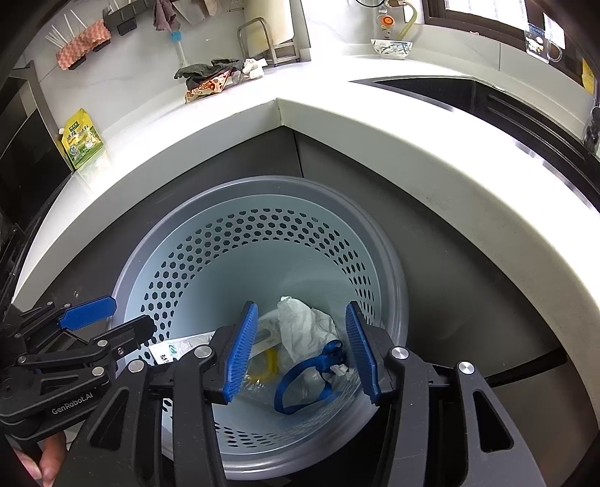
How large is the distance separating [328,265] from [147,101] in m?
0.75

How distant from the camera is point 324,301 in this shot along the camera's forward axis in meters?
0.34

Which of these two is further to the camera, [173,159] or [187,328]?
[187,328]

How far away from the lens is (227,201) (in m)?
0.24

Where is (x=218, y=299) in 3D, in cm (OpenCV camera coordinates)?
(-12.4, 6.5, 32.5)

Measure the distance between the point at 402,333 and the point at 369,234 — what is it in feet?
0.25

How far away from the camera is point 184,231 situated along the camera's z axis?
0.24m

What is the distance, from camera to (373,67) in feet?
1.01

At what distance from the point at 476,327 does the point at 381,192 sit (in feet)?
0.46

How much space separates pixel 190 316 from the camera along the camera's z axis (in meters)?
0.28

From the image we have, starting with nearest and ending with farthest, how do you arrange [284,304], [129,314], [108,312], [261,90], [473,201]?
[473,201], [108,312], [129,314], [261,90], [284,304]

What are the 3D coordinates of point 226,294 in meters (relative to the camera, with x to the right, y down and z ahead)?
(-0.113, 0.058, 0.334)

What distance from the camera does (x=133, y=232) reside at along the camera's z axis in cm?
22.1

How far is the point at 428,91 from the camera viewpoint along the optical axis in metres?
0.27

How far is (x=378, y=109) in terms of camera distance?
0.492 feet

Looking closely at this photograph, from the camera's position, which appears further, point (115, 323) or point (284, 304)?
point (284, 304)

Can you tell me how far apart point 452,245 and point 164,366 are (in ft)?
0.58

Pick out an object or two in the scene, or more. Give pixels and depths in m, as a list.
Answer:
- blue strap (311, 374): 0.316 m
- crumpled white tissue (305, 325): 0.338 m
